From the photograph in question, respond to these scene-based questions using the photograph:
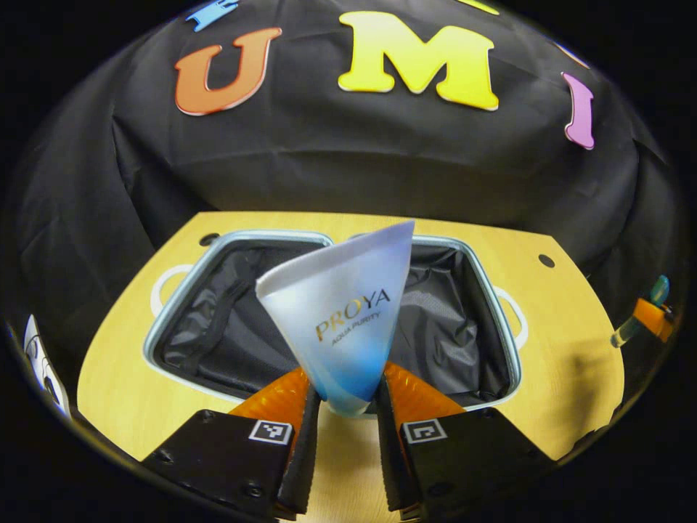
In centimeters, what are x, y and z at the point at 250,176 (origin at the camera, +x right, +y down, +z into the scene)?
(-23.6, -23.2, 48.7)

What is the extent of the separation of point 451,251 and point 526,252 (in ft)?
0.95

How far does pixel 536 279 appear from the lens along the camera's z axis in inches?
15.25

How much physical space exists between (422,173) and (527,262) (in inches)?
13.62

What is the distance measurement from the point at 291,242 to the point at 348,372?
31.3 centimetres

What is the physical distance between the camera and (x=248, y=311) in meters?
0.29

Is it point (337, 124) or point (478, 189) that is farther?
point (478, 189)

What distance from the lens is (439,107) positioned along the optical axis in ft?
1.11

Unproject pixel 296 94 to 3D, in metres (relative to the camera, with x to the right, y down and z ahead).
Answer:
(-0.108, -0.389, 0.346)

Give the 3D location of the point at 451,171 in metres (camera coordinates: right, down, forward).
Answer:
(0.228, -0.228, 0.438)

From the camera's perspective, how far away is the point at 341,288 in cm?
7.4

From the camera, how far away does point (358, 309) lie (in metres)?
0.08

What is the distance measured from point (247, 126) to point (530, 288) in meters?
0.73

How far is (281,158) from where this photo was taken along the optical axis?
1.488 feet

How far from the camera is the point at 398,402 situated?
8.7 centimetres

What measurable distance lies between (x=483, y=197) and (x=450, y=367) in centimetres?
44.9

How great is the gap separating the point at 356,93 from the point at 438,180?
11.00 inches

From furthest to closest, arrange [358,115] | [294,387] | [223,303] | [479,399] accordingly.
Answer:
[358,115], [223,303], [479,399], [294,387]

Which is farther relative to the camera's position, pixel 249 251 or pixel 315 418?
pixel 249 251

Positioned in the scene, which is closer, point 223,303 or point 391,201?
point 223,303

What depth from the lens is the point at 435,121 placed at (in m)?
0.36

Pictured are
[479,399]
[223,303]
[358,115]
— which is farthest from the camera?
[358,115]

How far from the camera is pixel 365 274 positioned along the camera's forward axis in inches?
3.04
